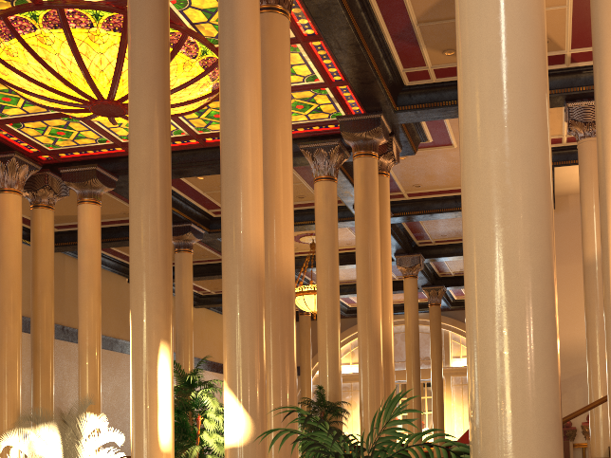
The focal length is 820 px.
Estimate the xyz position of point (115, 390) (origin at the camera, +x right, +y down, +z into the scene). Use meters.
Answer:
(-4.79, 4.11, 21.50)

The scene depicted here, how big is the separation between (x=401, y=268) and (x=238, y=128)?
13246 mm

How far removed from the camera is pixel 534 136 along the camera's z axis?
309 centimetres

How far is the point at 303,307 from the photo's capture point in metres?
19.2

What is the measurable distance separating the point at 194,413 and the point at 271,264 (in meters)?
1.55

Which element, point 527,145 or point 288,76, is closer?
point 527,145

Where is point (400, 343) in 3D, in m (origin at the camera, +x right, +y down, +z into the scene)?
(3.28, 3.92, 28.53)

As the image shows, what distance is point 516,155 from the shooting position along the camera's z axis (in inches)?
120

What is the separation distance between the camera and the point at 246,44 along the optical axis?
24.7ft

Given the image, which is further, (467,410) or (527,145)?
(467,410)

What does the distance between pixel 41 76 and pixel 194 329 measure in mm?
16352

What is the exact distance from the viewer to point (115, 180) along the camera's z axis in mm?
14695

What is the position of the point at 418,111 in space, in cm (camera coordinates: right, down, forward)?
(157, -163, 1205)

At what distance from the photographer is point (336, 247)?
12911mm

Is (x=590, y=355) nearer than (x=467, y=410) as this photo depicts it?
Yes

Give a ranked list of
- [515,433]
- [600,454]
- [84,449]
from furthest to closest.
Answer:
[84,449] > [600,454] > [515,433]

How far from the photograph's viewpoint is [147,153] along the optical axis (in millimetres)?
7525

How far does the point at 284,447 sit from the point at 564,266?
35.7ft

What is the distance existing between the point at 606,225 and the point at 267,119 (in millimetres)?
3305

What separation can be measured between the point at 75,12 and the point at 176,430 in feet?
16.4

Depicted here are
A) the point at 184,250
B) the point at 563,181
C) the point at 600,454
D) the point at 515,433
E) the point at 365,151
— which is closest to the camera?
the point at 515,433

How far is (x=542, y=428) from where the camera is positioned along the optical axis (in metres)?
2.79

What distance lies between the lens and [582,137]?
458 inches
